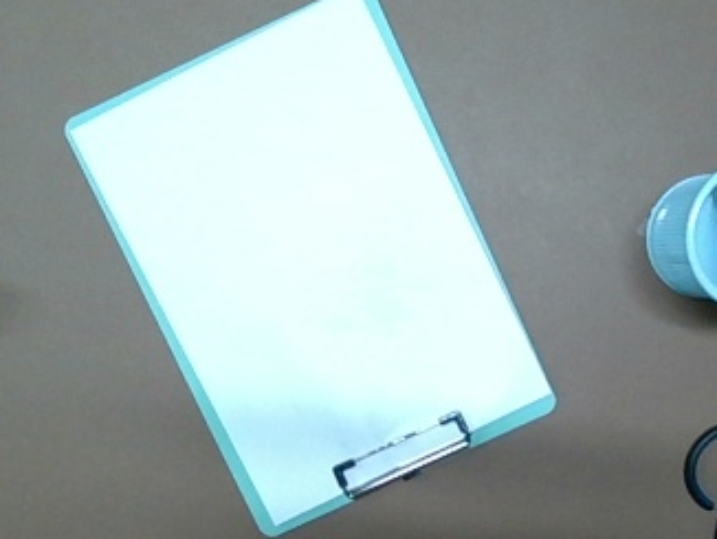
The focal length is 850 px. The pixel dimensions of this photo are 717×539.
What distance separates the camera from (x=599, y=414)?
1.834 ft

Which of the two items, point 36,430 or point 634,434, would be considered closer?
point 634,434

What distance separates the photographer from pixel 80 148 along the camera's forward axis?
1.938ft

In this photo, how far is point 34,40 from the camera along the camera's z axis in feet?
1.953

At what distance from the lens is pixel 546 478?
0.562m

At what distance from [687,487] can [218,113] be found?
0.401 metres

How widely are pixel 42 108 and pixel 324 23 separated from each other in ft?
0.636

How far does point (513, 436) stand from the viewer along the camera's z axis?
0.564 metres

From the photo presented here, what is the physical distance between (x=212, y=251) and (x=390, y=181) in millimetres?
127

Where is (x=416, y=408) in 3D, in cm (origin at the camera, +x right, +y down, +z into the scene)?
(4.0, 9.4, 56.9)

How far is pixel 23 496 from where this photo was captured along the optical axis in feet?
1.947

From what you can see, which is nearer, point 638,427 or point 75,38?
point 638,427

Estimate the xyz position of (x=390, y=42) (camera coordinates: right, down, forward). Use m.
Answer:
(0.022, -0.146, 0.573)

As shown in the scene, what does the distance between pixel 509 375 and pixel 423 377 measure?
5.8 cm

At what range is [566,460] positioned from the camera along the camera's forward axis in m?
0.561

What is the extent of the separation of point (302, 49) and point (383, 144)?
0.264 feet

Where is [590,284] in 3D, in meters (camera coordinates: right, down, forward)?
(0.155, 0.010, 0.561)

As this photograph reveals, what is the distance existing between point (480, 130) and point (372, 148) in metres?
0.072

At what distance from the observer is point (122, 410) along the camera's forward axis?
0.588m

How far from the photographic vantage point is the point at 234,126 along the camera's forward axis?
0.582 m
